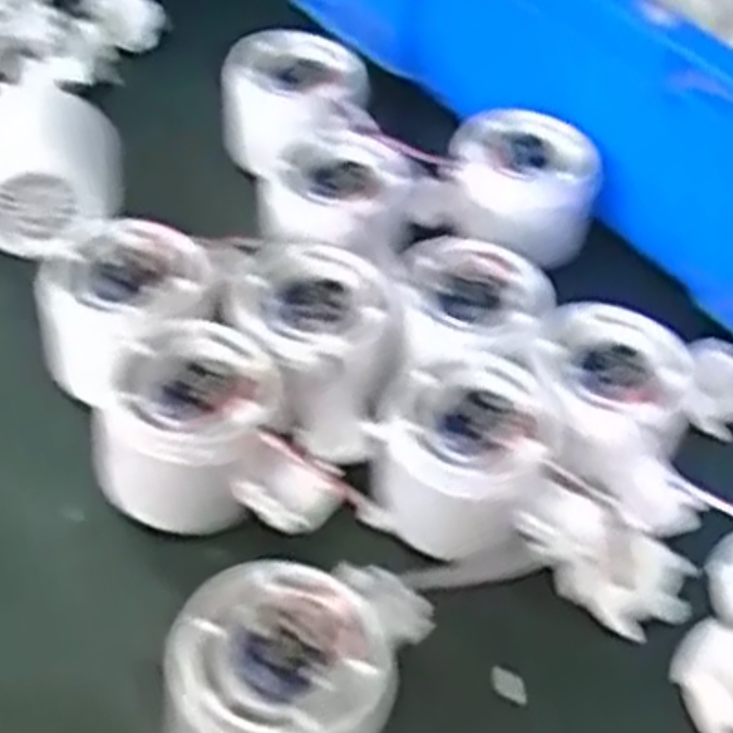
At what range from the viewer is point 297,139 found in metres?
0.500

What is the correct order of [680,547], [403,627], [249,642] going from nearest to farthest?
[249,642] < [403,627] < [680,547]

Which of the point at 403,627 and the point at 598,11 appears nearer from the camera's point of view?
the point at 403,627

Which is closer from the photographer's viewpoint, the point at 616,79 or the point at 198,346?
the point at 198,346

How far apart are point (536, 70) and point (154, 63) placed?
222 mm

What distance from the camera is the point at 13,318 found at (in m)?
0.489

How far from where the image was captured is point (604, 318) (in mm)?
442

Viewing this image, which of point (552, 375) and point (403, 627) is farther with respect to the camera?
point (552, 375)

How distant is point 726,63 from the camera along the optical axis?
1.447 feet

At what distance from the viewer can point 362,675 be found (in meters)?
0.335

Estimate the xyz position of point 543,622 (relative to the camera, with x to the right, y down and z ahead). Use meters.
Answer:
(0.062, 0.088, 0.414)

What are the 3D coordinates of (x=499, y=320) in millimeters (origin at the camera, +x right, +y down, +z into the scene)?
(50, -17, 439)

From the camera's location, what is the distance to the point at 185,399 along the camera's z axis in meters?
0.402

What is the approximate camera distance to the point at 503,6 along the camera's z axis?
51.6 centimetres

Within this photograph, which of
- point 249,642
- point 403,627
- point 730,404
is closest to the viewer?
point 249,642

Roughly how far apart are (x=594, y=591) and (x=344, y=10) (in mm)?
359

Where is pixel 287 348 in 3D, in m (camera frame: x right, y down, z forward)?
(-0.028, -0.007, 0.422)

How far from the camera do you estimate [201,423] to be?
0.395 m

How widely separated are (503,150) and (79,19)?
0.252m

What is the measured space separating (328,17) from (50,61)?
15.4 centimetres

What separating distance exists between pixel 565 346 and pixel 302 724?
0.172 meters

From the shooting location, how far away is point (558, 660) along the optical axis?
15.97 inches

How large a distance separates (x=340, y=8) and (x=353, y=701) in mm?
413
